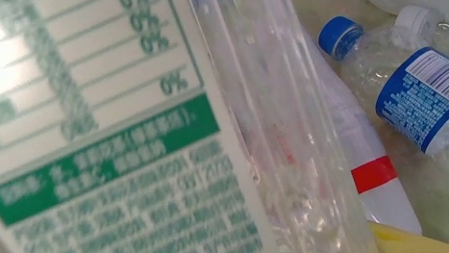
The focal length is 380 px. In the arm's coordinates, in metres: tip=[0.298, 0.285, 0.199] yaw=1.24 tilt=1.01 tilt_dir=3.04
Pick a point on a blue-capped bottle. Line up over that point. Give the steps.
Blue-capped bottle: at (426, 93)
Spot straight below the gripper: (224, 240)
Offset right in the picture ≈ 0.082 m
Offset up in the picture ≈ 0.094 m
Picture right, in the arm's axes = (cos(yaw), sin(yaw)) = (cos(1.24), sin(1.24)) = (0.325, 0.946)
Picture up, in the arm's axes = (-sin(yaw), cos(yaw)) = (-0.946, 0.325)
Move = offset right × picture right + offset up × picture up = 0.082 × (0.325, 0.946) + 0.094 × (-0.946, 0.325) = (-0.062, 0.108) m
Target = tip + move = (0.298, 0.285) + (-0.062, 0.108) = (0.236, 0.393) m
Length of the move = √((-0.062)² + 0.108²) = 0.125 m
Lined up before moving (within 0.02 m)? 0.125 ≥ 0.02, so no
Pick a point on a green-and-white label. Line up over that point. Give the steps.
Green-and-white label: at (99, 103)
Spot straight below the gripper: (224, 240)
Offset right in the picture ≈ 0.005 m (measured in the arm's xy plane; from this camera angle, the point appears left of the landing spot)
Offset up in the picture ≈ 0.008 m
Picture right, in the arm's axes = (cos(yaw), sin(yaw)) = (cos(1.24), sin(1.24)) = (0.325, 0.946)
Picture up, in the arm's axes = (-sin(yaw), cos(yaw)) = (-0.946, 0.325)
Move = offset right × picture right + offset up × picture up = 0.005 × (0.325, 0.946) + 0.008 × (-0.946, 0.325) = (-0.006, 0.007) m
Target = tip + move = (0.298, 0.285) + (-0.006, 0.007) = (0.292, 0.292) m
Length of the move = √((-0.006)² + 0.007²) = 0.009 m
Lined up before moving (within 0.02 m)? 0.009 < 0.02, so yes
